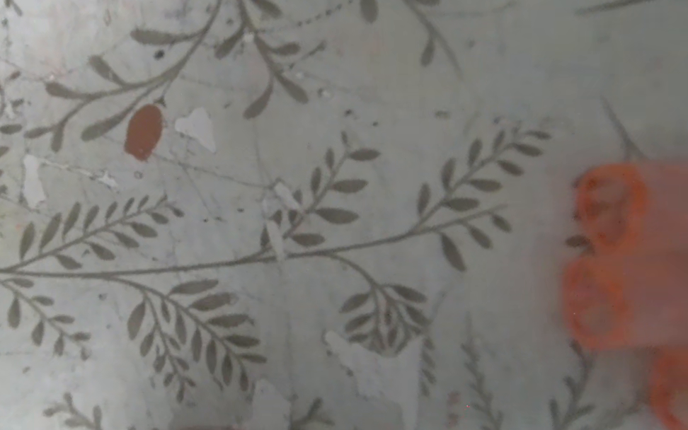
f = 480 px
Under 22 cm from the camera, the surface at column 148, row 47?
yes
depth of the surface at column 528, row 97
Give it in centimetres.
10.4 cm
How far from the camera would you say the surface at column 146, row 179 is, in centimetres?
9.1 cm
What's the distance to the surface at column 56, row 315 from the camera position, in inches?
3.4 in
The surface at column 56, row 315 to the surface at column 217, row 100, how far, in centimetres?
5.4 cm
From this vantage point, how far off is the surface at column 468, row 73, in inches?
4.0 in
